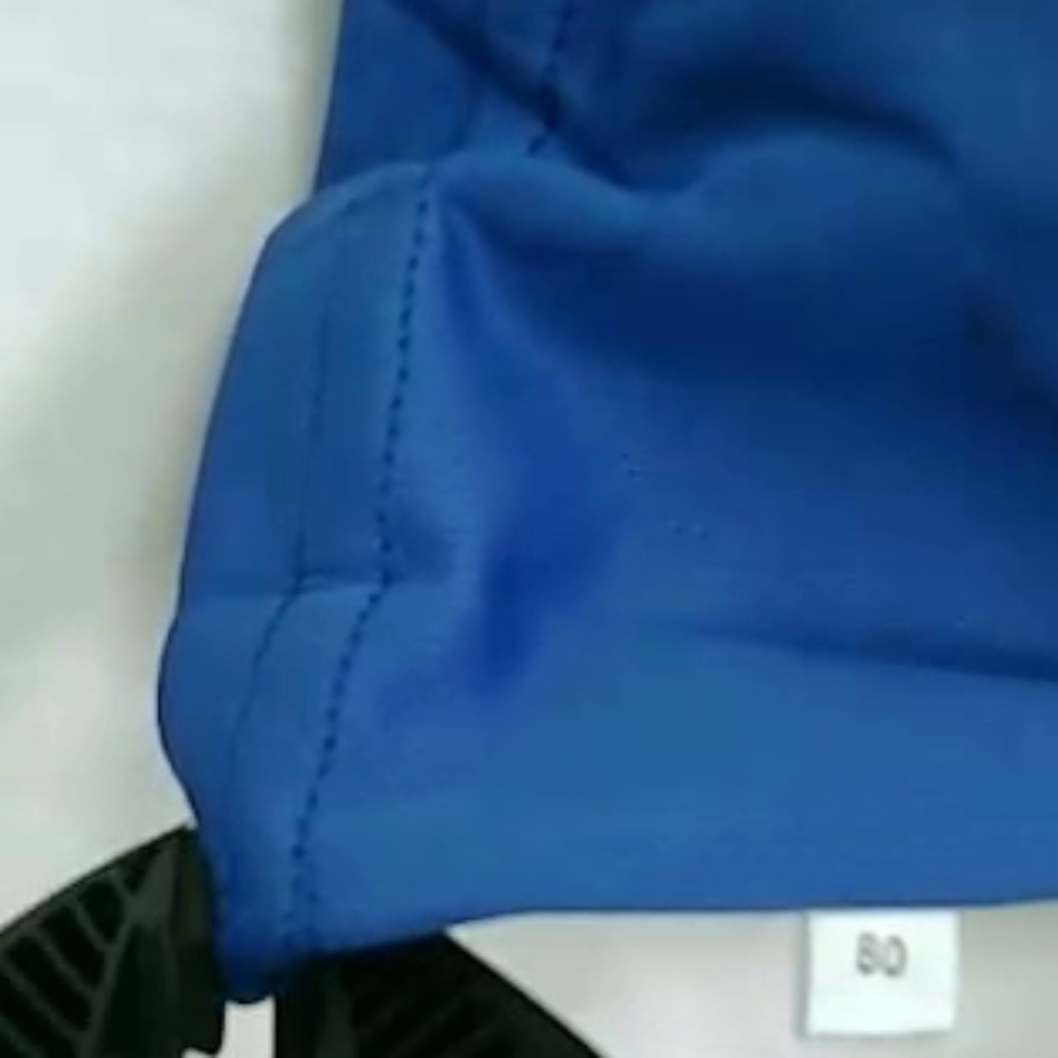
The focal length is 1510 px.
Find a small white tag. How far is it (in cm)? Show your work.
Location: (881, 968)
Edge pixels: (807, 974), (955, 974)
Span in the image = 955 - 807 = 148 px
Actual span: about 1.7 cm
Depth = focal length * actual span / span in the image = 1510 * 1.7 / 148 = 17.3 cm
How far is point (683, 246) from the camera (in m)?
0.146
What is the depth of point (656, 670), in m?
0.159
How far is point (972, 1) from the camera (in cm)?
14.0
